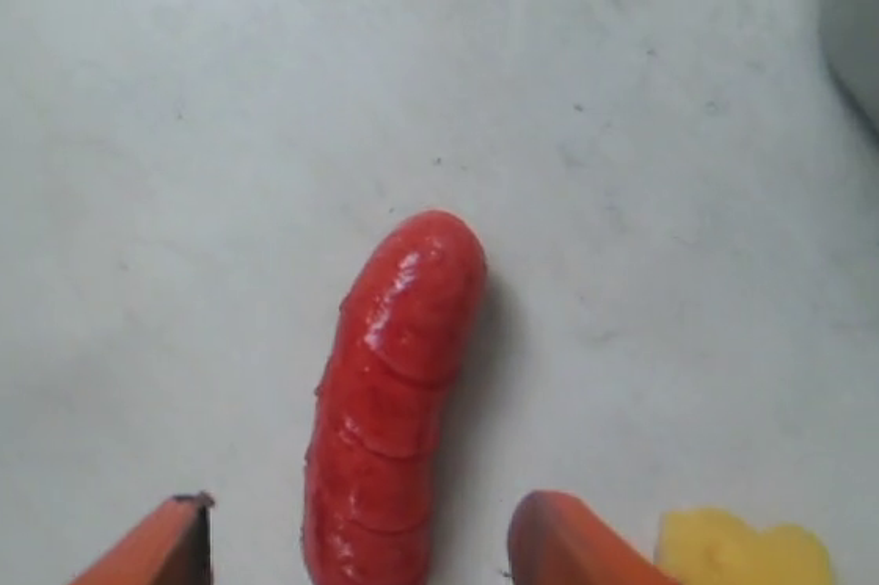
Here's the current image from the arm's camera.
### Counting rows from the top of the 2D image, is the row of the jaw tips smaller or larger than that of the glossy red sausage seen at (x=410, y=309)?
The row number is larger for the jaw tips.

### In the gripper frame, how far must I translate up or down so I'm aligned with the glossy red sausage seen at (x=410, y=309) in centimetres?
Shift 2.6 cm up to line up.

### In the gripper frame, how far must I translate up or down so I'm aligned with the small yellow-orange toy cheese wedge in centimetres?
Shift 2.7 cm down to line up.

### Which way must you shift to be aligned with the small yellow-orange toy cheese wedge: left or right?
Right, no doubt.

